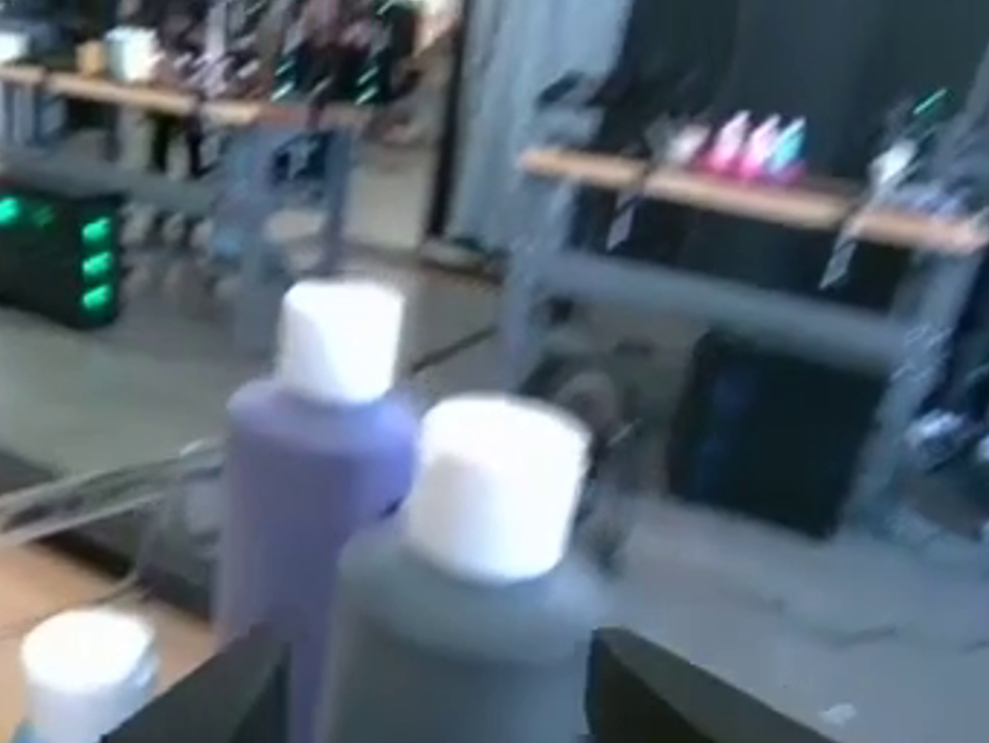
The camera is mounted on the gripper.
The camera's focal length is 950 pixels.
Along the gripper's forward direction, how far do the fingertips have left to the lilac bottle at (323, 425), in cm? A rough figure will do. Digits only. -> 12
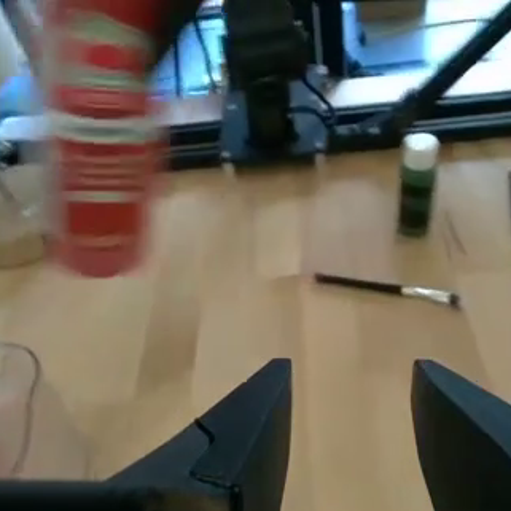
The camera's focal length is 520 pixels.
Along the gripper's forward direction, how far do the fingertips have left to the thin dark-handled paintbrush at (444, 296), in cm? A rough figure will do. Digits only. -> 33
